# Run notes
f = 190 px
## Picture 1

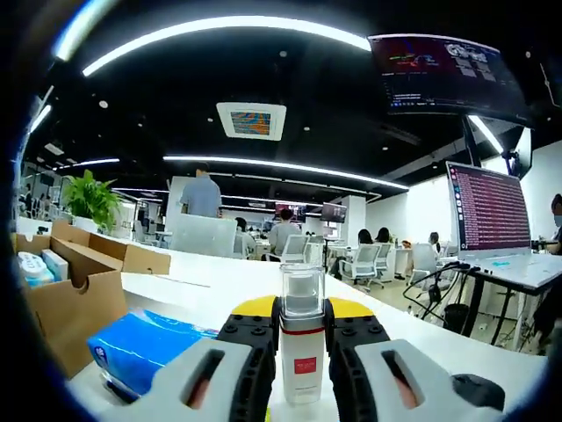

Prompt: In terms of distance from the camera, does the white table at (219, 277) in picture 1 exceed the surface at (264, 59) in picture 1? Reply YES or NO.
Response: NO

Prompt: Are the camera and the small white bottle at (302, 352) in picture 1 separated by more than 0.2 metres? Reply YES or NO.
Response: NO

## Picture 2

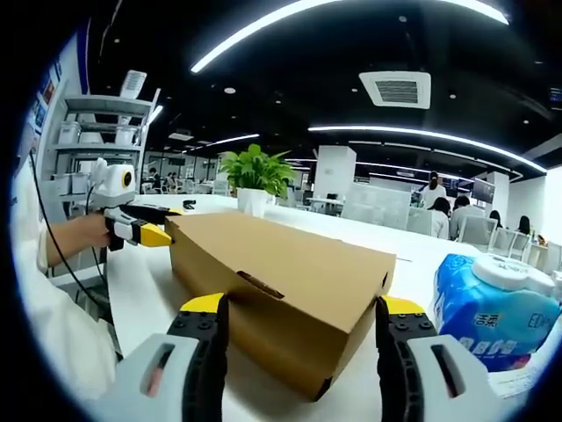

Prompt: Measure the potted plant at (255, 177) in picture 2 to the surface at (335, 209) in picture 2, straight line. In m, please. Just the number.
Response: 3.57

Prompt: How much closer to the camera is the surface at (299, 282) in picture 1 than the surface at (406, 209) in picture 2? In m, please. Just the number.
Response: 0.93

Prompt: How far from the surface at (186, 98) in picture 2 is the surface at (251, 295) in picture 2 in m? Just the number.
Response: 4.31

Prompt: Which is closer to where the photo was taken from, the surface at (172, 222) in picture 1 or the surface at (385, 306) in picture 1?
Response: surface at (385, 306) in picture 1

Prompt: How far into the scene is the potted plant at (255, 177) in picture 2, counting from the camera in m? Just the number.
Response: 0.80

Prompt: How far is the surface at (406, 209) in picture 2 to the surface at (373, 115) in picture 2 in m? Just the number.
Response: 2.93

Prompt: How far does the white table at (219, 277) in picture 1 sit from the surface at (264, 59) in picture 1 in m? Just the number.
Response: 2.15

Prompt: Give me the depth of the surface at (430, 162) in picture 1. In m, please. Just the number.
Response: 3.26

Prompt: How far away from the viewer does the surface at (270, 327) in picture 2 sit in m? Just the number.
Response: 0.10

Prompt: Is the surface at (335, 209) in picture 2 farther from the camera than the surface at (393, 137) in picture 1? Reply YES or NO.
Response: YES

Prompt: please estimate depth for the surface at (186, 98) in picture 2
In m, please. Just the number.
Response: 2.80

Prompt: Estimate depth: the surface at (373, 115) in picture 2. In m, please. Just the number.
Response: 3.07

